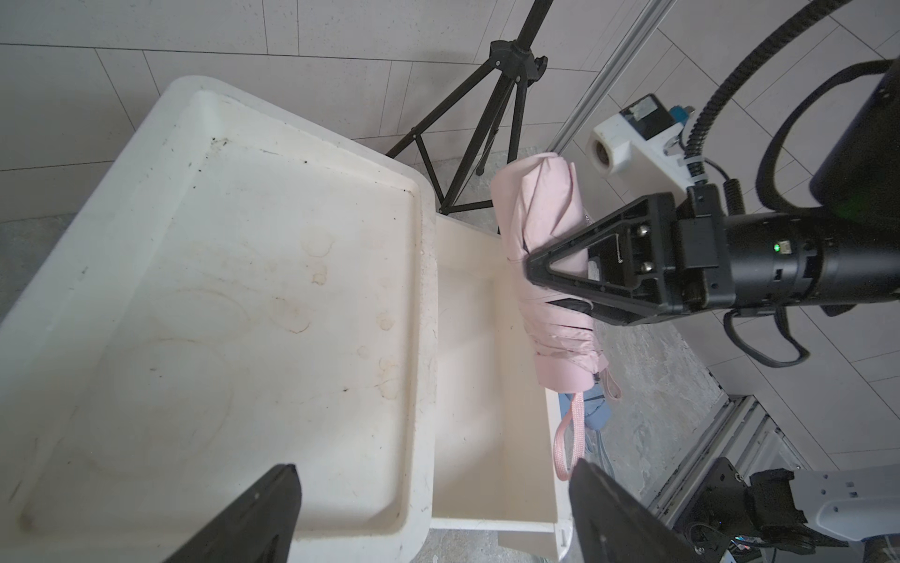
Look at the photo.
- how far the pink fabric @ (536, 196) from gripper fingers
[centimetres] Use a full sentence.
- The gap from the gripper tips to the pink fabric @ (536, 196) is around 16.9cm.
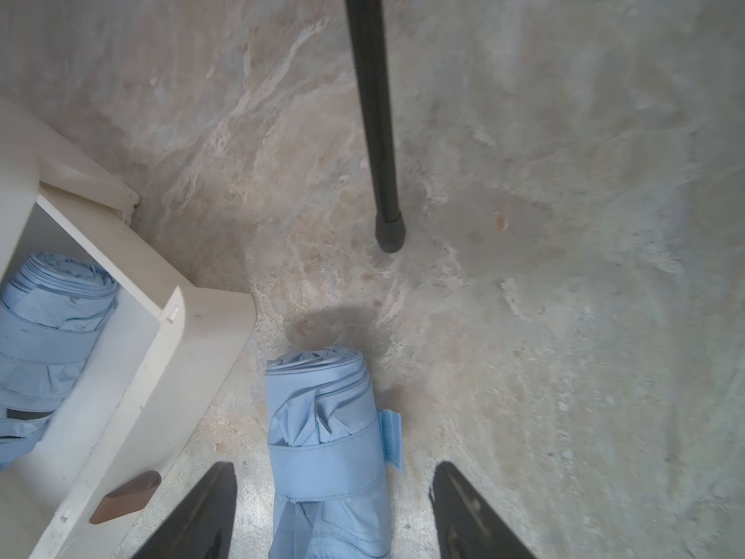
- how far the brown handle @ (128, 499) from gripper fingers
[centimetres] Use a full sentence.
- The gap from the gripper tips to the brown handle @ (128, 499) is around 17.6cm.
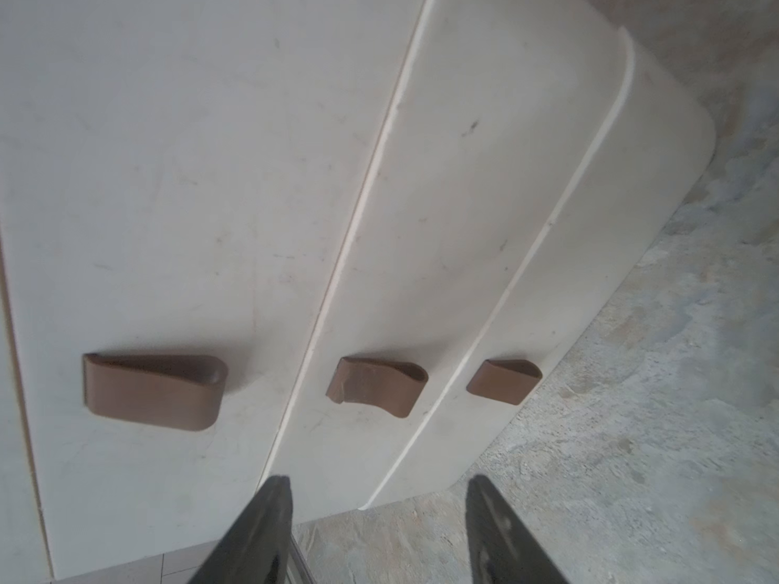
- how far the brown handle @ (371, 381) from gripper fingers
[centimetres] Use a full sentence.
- The gap from the gripper tips to the brown handle @ (371, 381) is around 5.1cm.
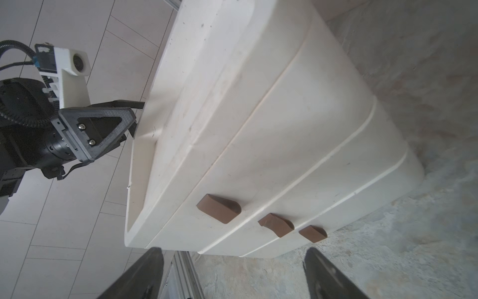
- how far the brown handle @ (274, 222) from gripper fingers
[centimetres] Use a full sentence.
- The gap from the gripper tips to the brown handle @ (274, 222) is around 9.7cm.
